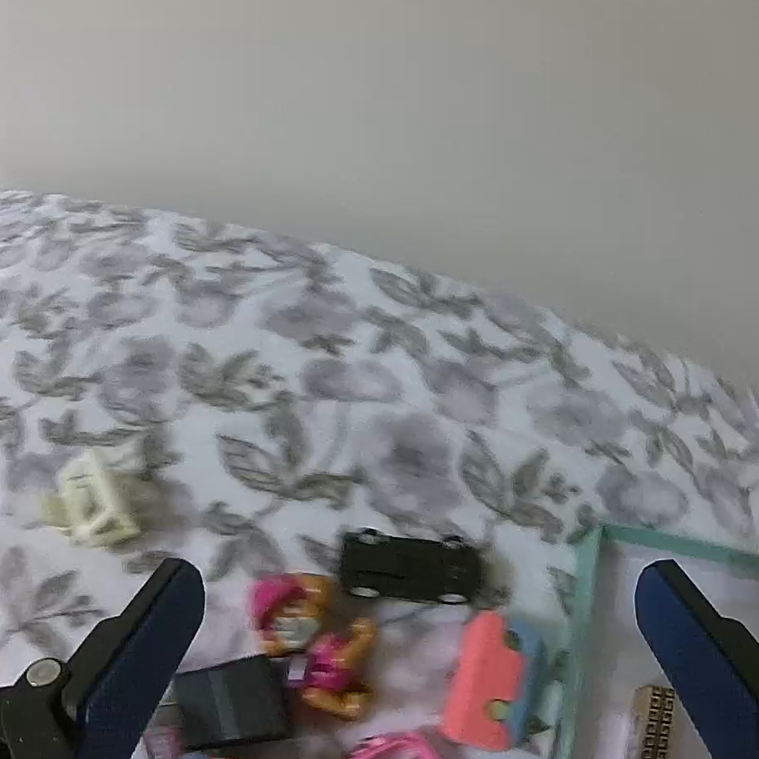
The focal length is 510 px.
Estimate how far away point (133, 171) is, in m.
0.447
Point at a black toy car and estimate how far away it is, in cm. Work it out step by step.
Pixel: (402, 568)
Edge pixels: (340, 561), (482, 573)
Span in pixels = √((482 - 340)² + (573 - 561)²) = 143 px
Physical span ≈ 7.2 cm
Depth = focal length · physical span / span in pixels = 510 · 7.2 / 143 = 25.7 cm
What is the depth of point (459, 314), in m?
0.400
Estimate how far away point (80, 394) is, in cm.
30.8
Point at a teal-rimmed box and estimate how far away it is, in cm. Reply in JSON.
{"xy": [749, 564], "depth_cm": 27.0}
